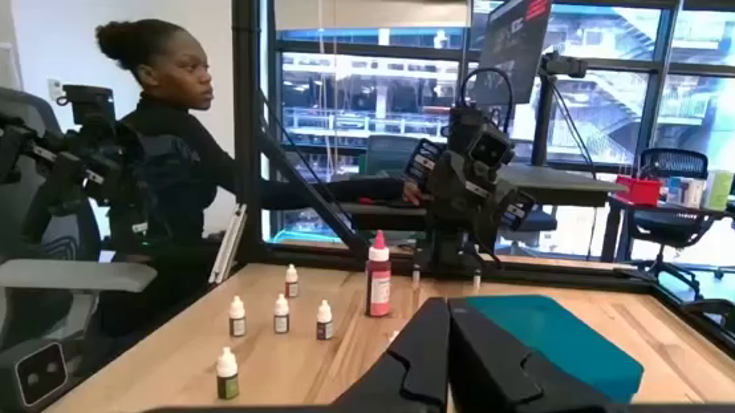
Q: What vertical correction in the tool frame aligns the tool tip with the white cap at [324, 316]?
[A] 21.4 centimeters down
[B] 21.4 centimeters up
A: A
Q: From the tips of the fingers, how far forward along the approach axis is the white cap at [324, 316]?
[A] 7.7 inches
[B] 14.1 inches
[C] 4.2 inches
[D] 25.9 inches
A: B
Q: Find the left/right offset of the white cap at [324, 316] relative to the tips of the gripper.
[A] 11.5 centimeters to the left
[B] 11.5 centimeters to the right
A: A
